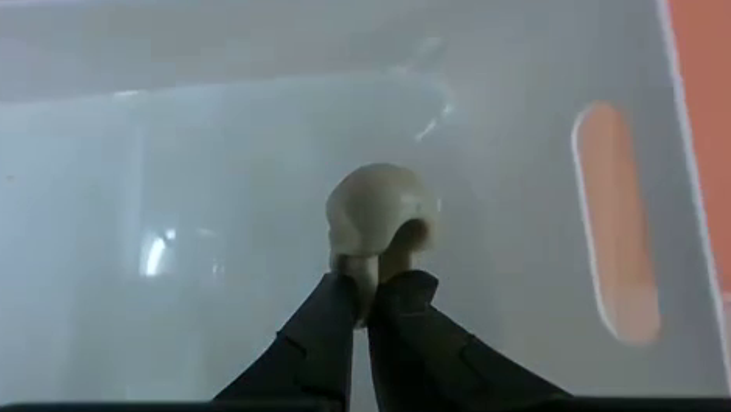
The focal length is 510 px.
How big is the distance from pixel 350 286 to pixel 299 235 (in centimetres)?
6.9

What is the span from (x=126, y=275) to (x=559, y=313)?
128 mm

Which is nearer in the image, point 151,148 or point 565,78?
point 565,78

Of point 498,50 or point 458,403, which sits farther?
point 498,50

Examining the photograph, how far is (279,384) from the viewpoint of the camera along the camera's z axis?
0.060 m

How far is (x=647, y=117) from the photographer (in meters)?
0.113

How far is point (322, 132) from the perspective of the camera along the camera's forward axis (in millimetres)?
169

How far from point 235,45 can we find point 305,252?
6.7 cm

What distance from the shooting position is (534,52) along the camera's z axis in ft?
0.447

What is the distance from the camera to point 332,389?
0.198 ft

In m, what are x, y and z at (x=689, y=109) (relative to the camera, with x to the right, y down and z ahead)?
(0.109, -0.032, 0.180)

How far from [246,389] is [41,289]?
121 mm

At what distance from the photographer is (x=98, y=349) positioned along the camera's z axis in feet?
0.483

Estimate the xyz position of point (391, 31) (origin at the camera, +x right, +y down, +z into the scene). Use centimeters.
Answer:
(0.7, -5.0, 14.7)

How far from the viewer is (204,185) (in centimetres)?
15.9

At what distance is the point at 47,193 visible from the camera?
148 mm
